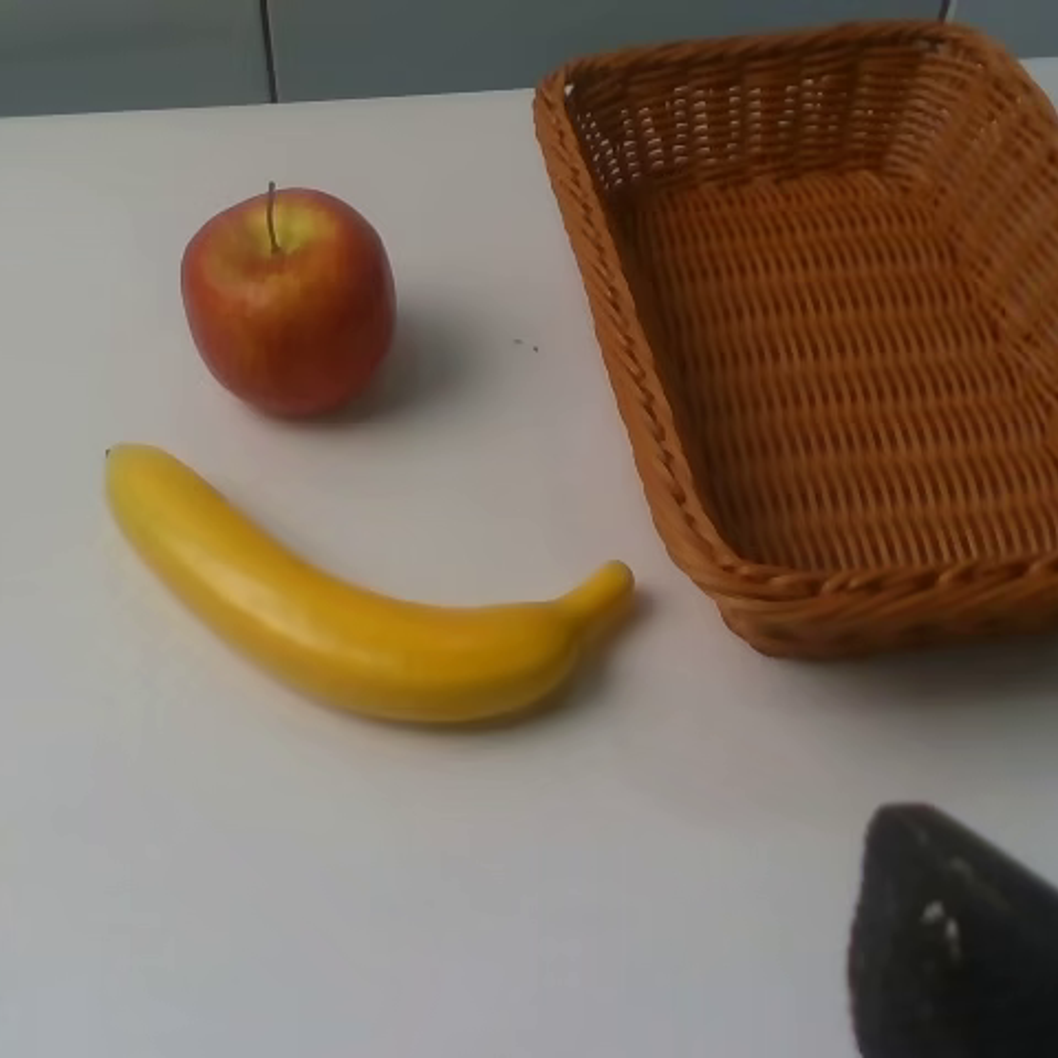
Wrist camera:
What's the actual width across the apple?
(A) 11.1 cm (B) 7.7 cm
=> B
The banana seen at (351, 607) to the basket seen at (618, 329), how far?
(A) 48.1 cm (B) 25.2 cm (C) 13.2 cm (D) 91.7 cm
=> C
